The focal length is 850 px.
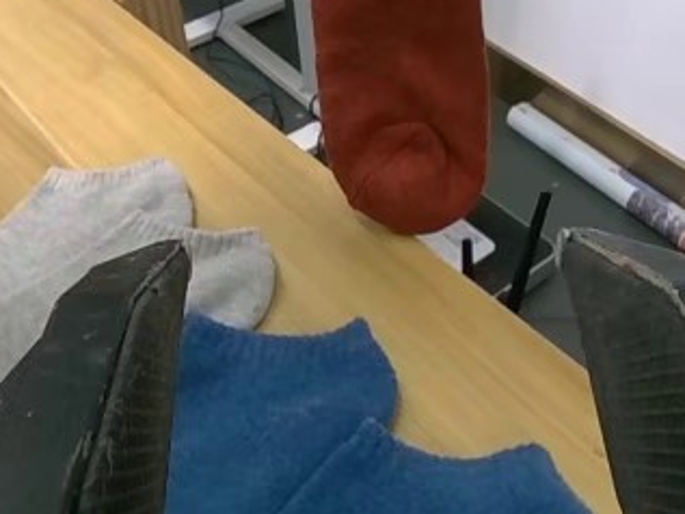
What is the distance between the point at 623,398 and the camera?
88 millimetres

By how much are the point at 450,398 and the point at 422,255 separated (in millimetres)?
78

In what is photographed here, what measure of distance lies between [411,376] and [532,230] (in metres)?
0.710

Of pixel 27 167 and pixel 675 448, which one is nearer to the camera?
pixel 675 448

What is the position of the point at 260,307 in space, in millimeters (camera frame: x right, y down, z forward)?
(-35, 21, 368)

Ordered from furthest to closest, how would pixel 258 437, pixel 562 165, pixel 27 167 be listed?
pixel 562 165
pixel 27 167
pixel 258 437

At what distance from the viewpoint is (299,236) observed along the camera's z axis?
404mm

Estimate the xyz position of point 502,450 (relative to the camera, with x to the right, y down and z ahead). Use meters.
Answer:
(0.058, 0.070, 0.322)

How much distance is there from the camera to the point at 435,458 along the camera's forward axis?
313mm

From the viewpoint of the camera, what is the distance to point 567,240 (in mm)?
104

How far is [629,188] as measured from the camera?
124.6 centimetres

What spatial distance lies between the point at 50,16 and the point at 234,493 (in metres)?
0.391

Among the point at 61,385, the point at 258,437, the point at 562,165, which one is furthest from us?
the point at 562,165

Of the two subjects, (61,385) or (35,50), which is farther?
(35,50)

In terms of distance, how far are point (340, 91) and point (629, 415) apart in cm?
30.4

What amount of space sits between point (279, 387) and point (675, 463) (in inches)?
10.47

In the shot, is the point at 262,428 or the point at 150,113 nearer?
the point at 262,428

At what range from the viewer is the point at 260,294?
370 millimetres

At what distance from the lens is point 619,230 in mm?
1230

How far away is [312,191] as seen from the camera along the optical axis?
1.401ft

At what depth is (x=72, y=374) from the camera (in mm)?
71

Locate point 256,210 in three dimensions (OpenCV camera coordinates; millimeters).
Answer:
(-43, -23, 417)

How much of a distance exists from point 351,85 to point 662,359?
305 mm
